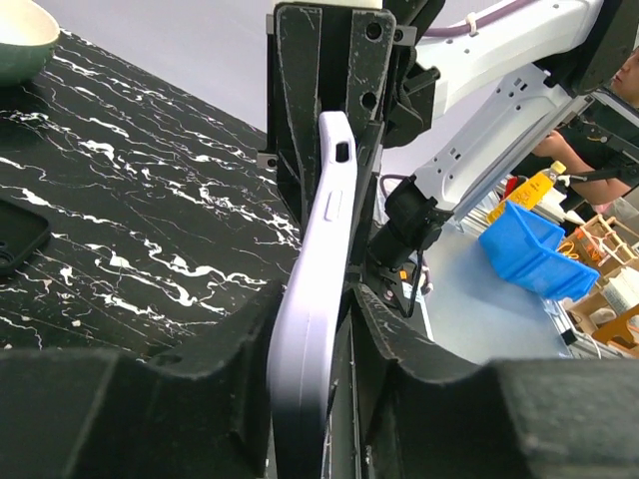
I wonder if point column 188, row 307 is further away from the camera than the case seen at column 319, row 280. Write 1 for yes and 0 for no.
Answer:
1
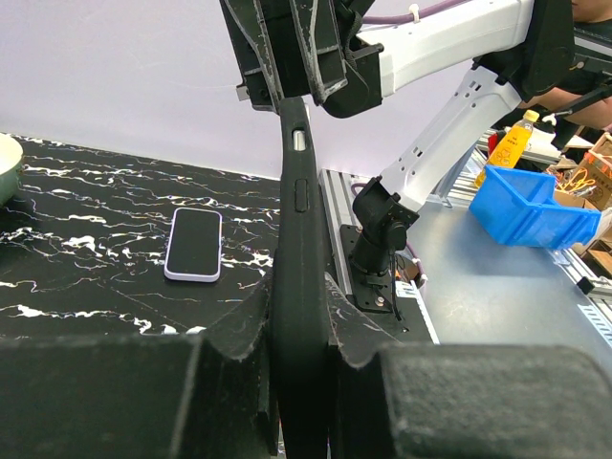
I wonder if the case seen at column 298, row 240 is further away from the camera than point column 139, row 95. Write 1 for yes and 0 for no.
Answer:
0
